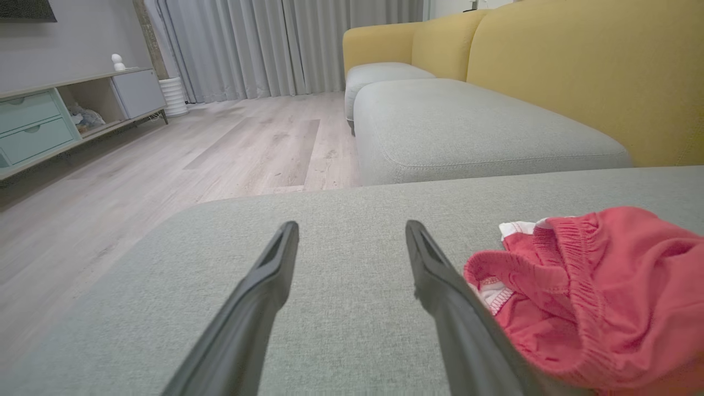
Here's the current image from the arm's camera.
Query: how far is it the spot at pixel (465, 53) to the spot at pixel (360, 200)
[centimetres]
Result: The distance is about 148.7 cm.
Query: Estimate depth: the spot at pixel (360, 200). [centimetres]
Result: The depth is 35.8 cm.
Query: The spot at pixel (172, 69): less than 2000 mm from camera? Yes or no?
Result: no
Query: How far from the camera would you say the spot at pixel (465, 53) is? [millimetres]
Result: Roughly 1430 mm from the viewpoint.
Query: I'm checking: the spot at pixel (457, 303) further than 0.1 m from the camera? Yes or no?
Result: no
